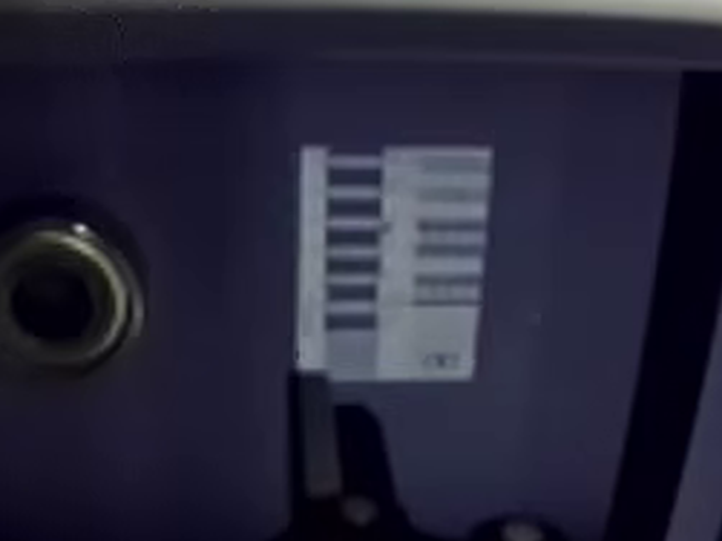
Compute the depth of the spot at (358, 119) in camera coordinates. (Unit: centimeters) Tell me briefly.
=> 20.0 cm from the camera.
Depth reading at the spot at (510, 458) in centimeters? Tell me briefly.
=> Roughly 23.6 cm.
Range to the spot at (366, 119) in centimeters? Tell me briefly.
=> About 20.0 cm.
Which one is closer up, the spot at (533, 505) or the spot at (349, 4)? Tell me briefly.
=> the spot at (349, 4)
Estimate the real-world distance between the spot at (464, 197) and the spot at (533, 505). (Unit: centimeters) Tell me briefly.
=> About 7.7 cm.
